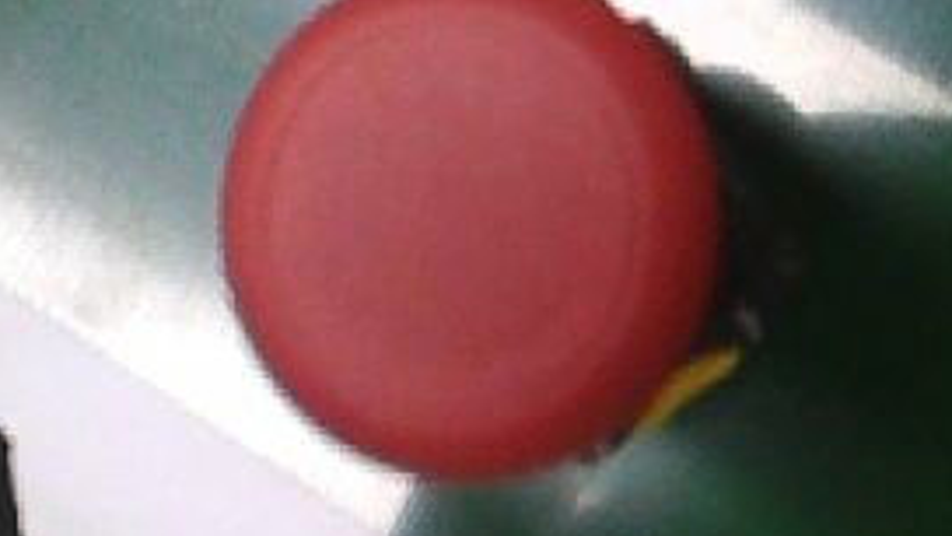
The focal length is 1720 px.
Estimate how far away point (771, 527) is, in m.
0.20
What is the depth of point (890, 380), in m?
0.19
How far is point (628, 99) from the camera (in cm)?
10.6
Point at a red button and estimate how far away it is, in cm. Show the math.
Location: (474, 169)
Endpoints: (222, 218), (715, 218)
Size in the image = 715 - 222 = 493 px
Real size ~ 3.2 cm
Distance = focal length * real size / size in the image = 1720 * 3.2 / 493 = 11.2 cm
